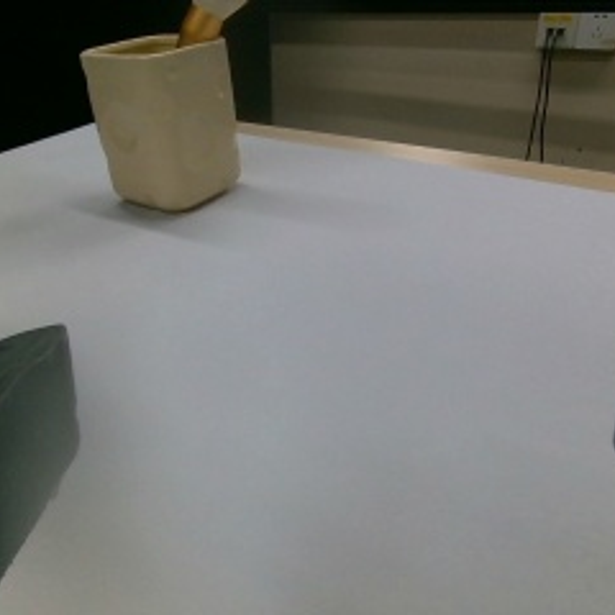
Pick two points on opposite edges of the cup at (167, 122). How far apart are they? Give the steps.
Actual span ≈ 9.4 cm
Endpoints: (102, 136), (232, 110)
Span in the image = √((232 − 102)² + (136 − 110)²) = 133 px
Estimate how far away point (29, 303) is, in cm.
31.2
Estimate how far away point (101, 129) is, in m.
0.394
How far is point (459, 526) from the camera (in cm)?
17.5
